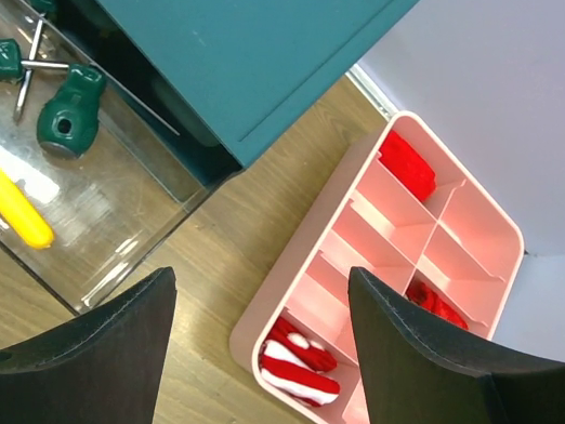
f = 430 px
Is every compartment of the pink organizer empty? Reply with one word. No
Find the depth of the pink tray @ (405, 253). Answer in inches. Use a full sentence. The photo places the pink tray @ (405, 253) at a depth of 18.3 in.
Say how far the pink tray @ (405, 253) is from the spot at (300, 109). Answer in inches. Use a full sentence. Going straight from the pink tray @ (405, 253) to the spot at (300, 109) covers 9.7 in.
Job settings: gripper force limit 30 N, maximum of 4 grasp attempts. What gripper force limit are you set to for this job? 30 N
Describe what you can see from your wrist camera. A teal cabinet with an open transparent drawer is at the upper left, and the drawer holds green-handled tools and a yellow object. To the right, a pink divided organizer with red and white items in some compartments sits on a wood-look surface beside a pale wall. Two dark gripper fingers reach in from the bottom edge.
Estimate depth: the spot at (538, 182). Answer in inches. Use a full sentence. Looking through the camera, the spot at (538, 182) is about 20.7 in away.
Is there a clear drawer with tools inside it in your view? Yes, a clear drawer holding tools is pulled out at the left.
